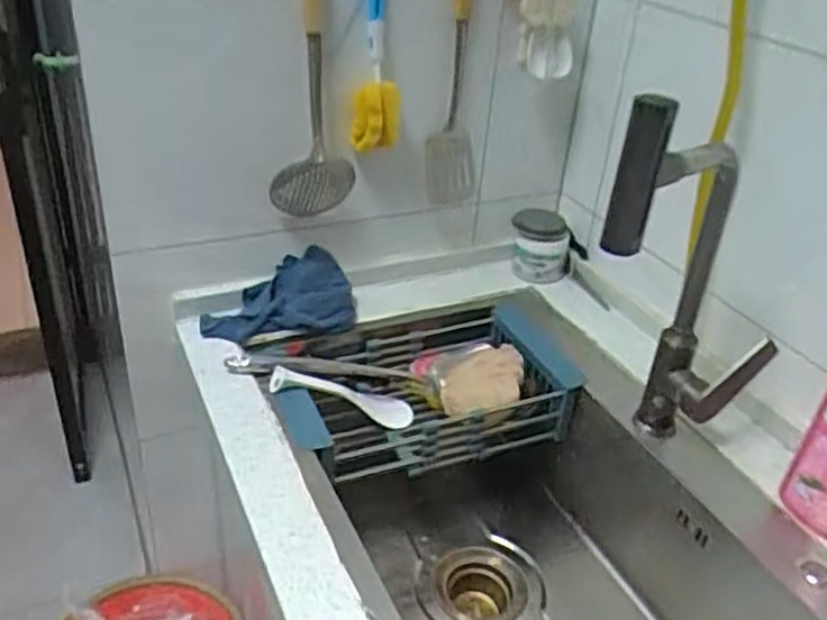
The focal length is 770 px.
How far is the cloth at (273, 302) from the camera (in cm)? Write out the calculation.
Edges: (199, 319), (354, 297)
True span across the view ≈ 20.7 cm
Apparent span = √((354 − 199)² + (319 − 297)²) = 157 px
Depth = focal length × true span ÷ apparent span = 770 × 20.7 ÷ 157 = 101.5 cm
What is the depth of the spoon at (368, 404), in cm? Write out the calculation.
Edges: (271, 376), (413, 420)
True span across the view ≈ 19.1 cm
Apparent span = √((413 − 271)² + (420 − 376)²) = 149 px
Depth = focal length × true span ÷ apparent span = 770 × 19.1 ÷ 149 = 98.7 cm
